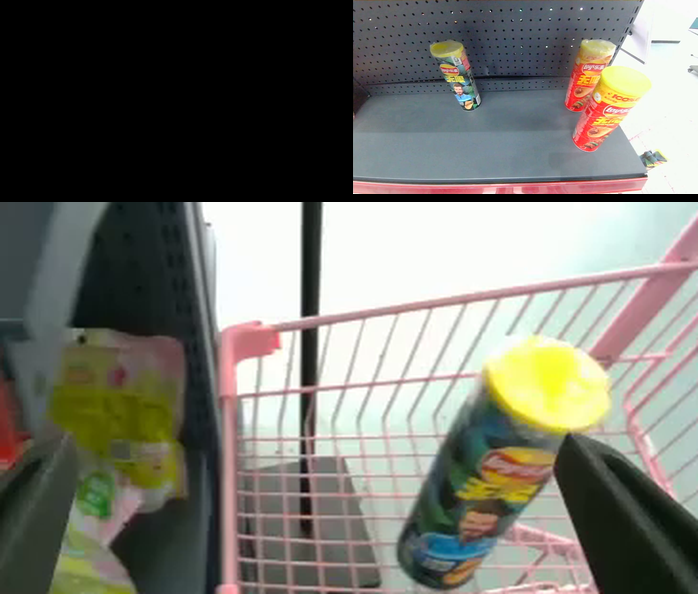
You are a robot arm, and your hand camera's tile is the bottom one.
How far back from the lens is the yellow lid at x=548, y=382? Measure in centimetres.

That's 31.4 centimetres.

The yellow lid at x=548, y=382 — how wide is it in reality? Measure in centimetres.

Roughly 5.9 centimetres.

